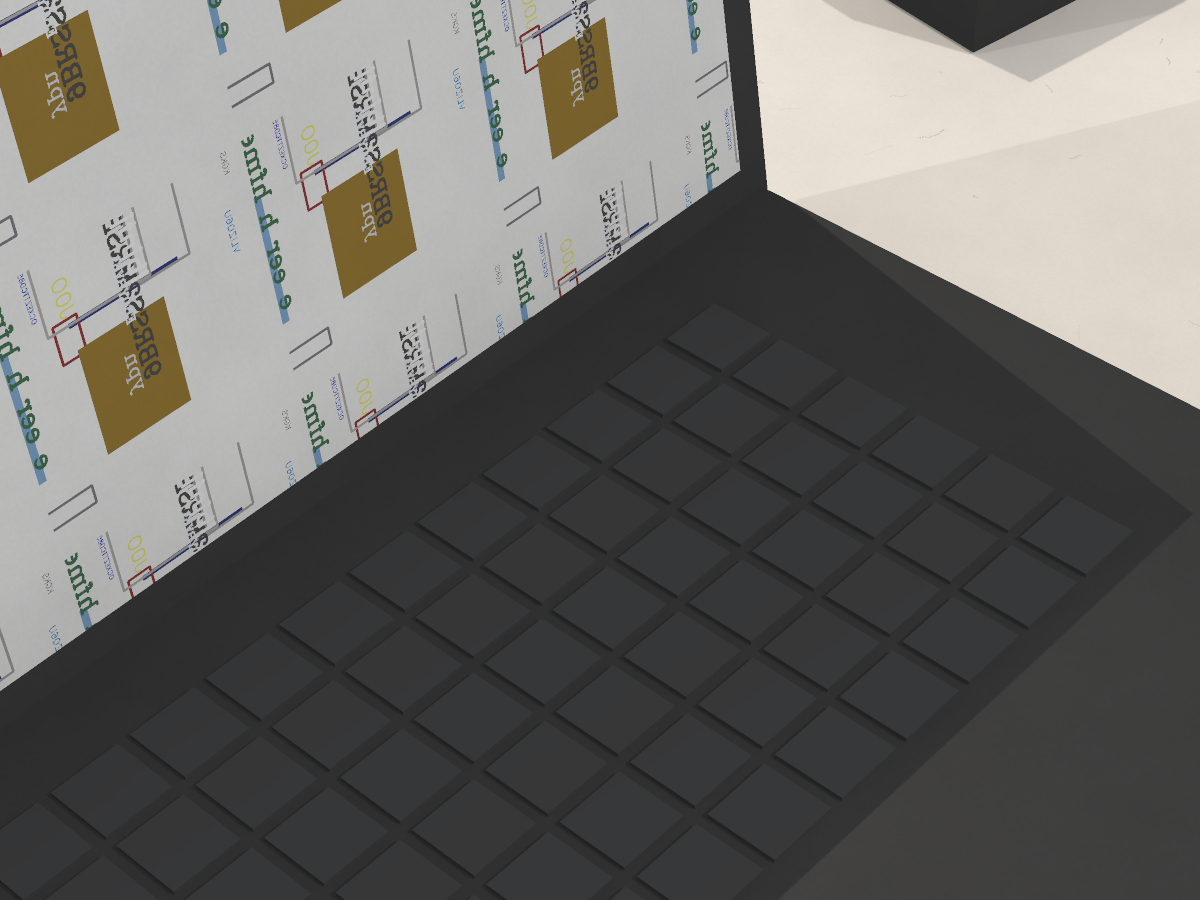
Give the depth of the spot at column 440, row 297 relative to the camera. (in centimetres)
approximately 56.4 cm
Between the spot at column 1044, row 885 and the spot at column 855, row 367, how much farther out is the latter (centimetres)?
approximately 10.5 cm
What's the distance to the spot at column 218, row 507 from the camera position (centimetres)?
approximately 53.7 cm
What is the distance between the camera and the spot at column 397, row 27 (centimetres)?
approximately 52.6 cm
Find the distance between the spot at column 326, row 256 and the camera. (in centimetres)
approximately 53.4 cm
Tell me the distance between the spot at column 397, row 27 and the spot at column 175, row 859. (in centimetres)
approximately 16.4 cm
Please report the distance between the lens and the spot at column 175, row 859. (in centimetres)
approximately 49.0 cm
